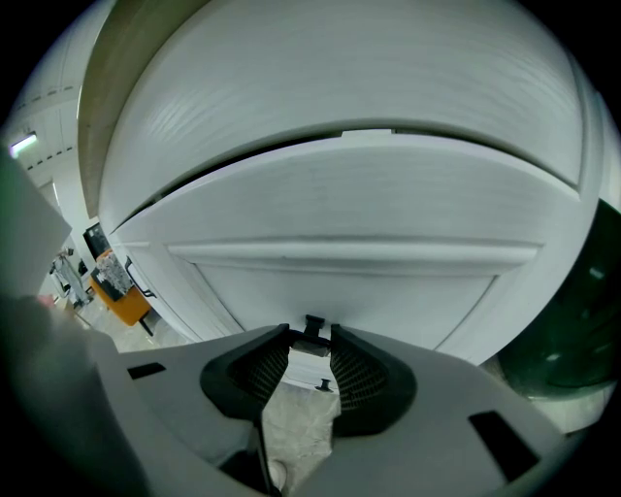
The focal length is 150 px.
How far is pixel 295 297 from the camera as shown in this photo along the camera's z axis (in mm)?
104

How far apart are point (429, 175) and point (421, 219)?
0.055 ft

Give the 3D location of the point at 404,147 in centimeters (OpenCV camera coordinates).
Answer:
(2.9, -3.4, 3.5)

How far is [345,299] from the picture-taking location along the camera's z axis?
9.4cm

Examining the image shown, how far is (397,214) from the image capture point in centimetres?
4.9

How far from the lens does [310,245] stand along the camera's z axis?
0.227ft

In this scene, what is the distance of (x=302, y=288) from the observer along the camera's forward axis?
0.098m

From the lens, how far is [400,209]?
0.048 m

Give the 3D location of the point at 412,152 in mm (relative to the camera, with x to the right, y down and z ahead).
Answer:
(33, -32, 35)

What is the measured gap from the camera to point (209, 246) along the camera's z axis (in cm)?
9.7

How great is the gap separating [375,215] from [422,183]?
0.81 inches

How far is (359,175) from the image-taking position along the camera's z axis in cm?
4.5

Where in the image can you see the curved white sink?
[369, 78]

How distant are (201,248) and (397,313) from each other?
155 millimetres
